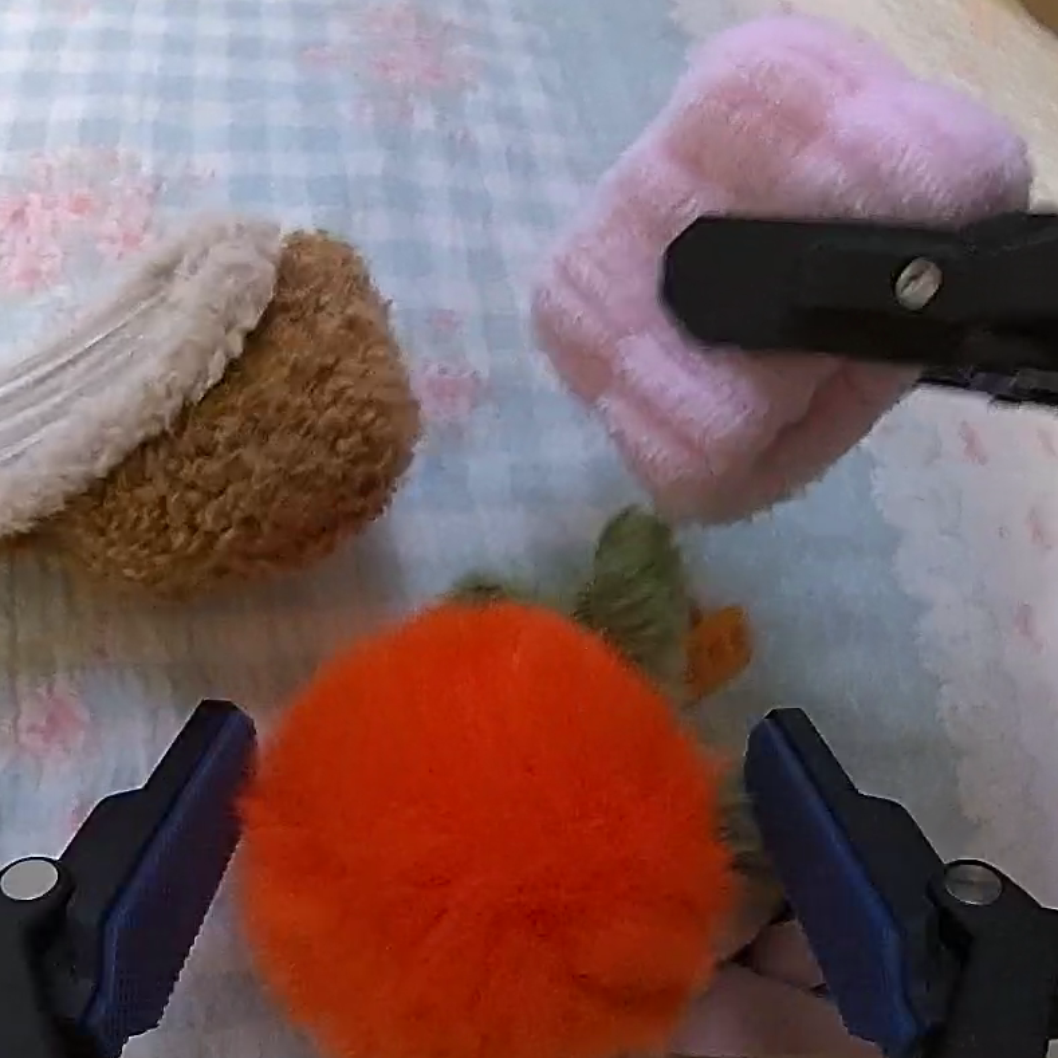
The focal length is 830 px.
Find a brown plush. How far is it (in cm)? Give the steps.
Pixel: (299, 449)
Opposite edges: (203, 398), (359, 530)
Size in the image = √((359 - 203)² + (530 - 398)²) = 204 px
True size ≈ 3.1 cm
Distance from the camera = focal length × true size / size in the image = 830 × 3.1 / 204 = 12.6 cm
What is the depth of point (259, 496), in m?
0.115
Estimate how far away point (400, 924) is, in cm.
9.1
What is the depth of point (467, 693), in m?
0.103
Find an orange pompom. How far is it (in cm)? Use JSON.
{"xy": [486, 891], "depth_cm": 9.3}
